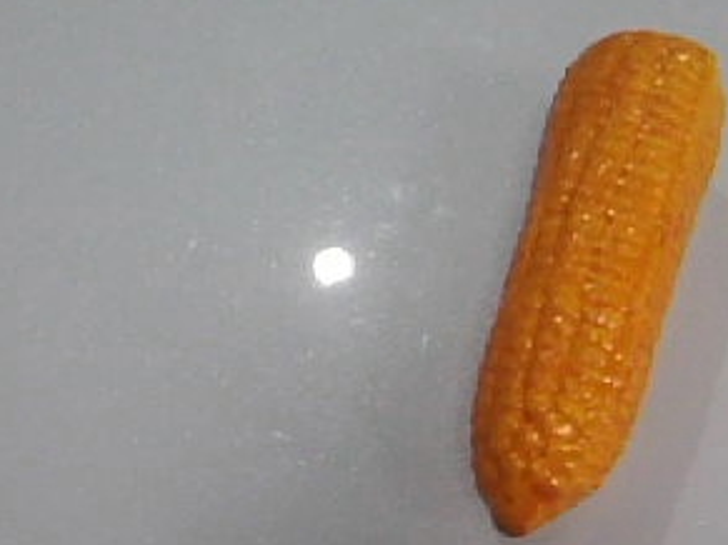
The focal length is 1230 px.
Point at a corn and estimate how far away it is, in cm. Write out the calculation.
Location: (639, 108)
Edge pixels: (514, 532), (663, 34)
Span in pixels = √((663 - 514)² + (532 - 34)²) = 520 px
True span ≈ 13.1 cm
Distance from the camera = focal length · true span / span in pixels = 1230 · 13.1 / 520 = 31.0 cm
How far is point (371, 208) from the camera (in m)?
0.347
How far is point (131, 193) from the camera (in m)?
0.355
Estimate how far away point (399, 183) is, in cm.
35.0
